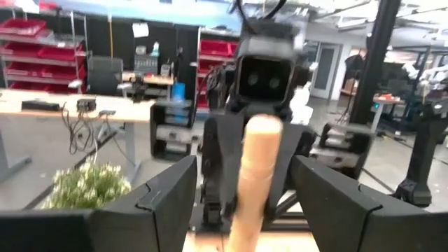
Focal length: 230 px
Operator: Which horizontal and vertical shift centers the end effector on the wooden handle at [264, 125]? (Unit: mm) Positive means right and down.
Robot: [+8, -20]
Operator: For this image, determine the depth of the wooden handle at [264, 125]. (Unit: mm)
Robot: 106
